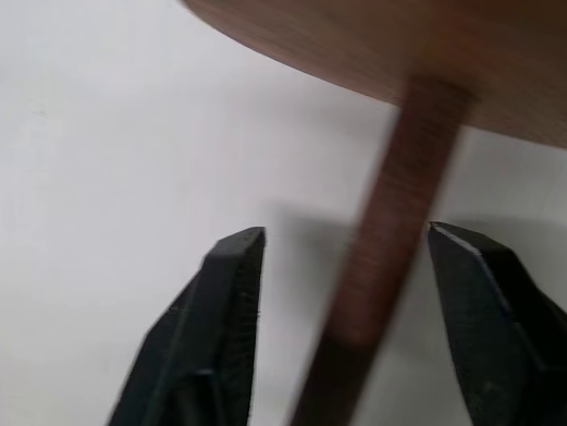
[request] Estimate the camera's range to the spot at pixel x=481, y=59.
[reply] 0.067 m.
[request] Could you estimate how far the spot at pixel x=450, y=302 is from the camera?
[reply] 0.086 m.
[request] What's the range from the camera to the spot at pixel x=415, y=41?
[reply] 0.068 m.
[request] Need depth of the spot at pixel x=373, y=86 from the camera.
[reply] 0.098 m.
[request] depth of the spot at pixel x=387, y=213
[reply] 0.084 m.
